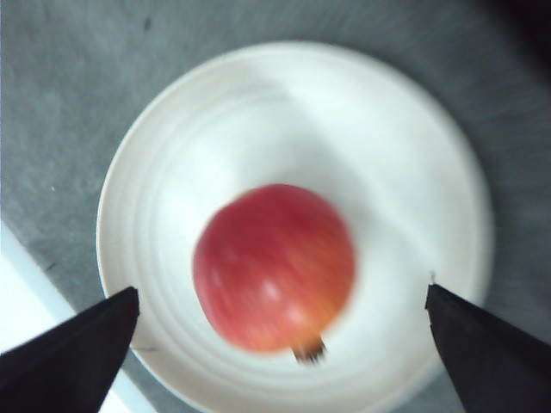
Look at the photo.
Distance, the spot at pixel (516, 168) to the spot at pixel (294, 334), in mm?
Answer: 145 mm
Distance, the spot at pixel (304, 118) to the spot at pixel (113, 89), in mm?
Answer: 116 mm
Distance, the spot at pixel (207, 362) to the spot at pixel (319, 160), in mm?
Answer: 137 mm
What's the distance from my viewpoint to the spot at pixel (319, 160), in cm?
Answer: 21.7 cm
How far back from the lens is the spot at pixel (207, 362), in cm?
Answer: 23.2 cm
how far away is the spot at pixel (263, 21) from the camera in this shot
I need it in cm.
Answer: 21.2 cm
